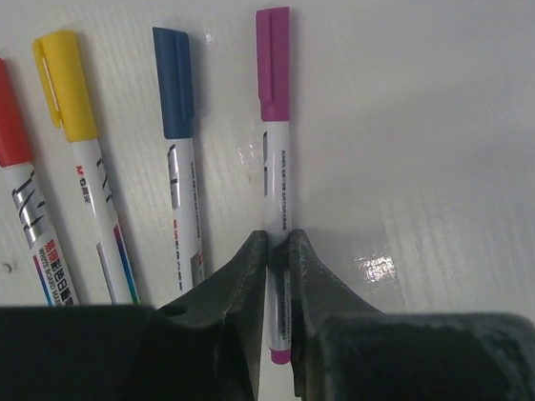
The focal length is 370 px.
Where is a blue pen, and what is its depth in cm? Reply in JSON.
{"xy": [173, 52], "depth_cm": 13.3}
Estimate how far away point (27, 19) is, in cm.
14.3
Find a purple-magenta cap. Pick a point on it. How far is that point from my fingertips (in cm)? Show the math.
Where the fingertips would meet: at (278, 238), depth ≈ 14.8 cm
Purple-magenta cap: at (272, 20), depth ≈ 12.9 cm
Ahead = object depth − fingertip depth = 12.9 − 14.8 = -1.9 cm
Right of the fingertips ≈ -0.1 cm
Down from the fingertips ≈ -7.9 cm
Straight-line distance = √(ahead² + right² + down²) = √((-1.9)² + (-0.1)² + (-7.9)²) = 8.1 cm
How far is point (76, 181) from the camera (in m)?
0.152
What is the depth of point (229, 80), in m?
0.143
